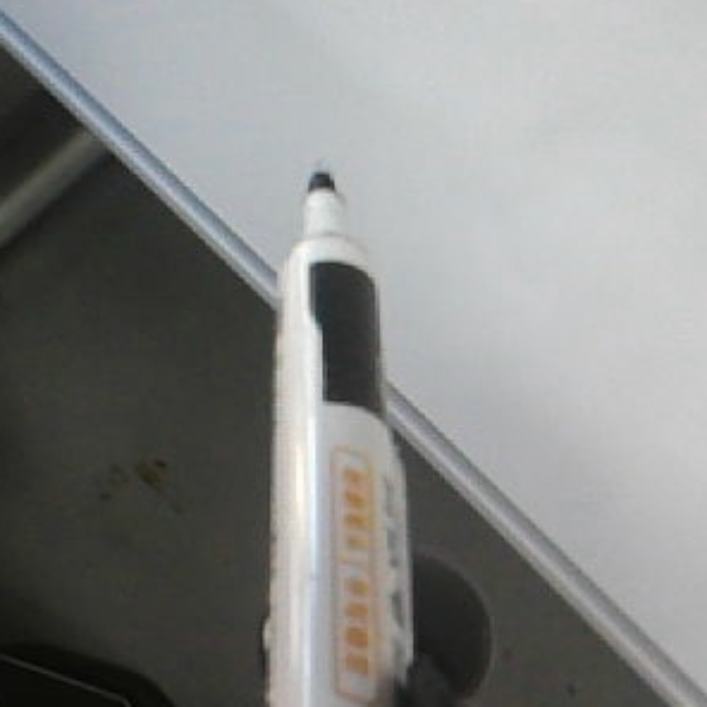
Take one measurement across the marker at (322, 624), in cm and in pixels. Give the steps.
Actual span ≈ 1.5 cm
Endpoints: (269, 626), (409, 621)
Span in the image = √((409 − 269)² + (626 − 621)²) = 140 px
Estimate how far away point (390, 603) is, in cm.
12.2
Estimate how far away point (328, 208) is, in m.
0.18
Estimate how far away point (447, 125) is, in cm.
41.6
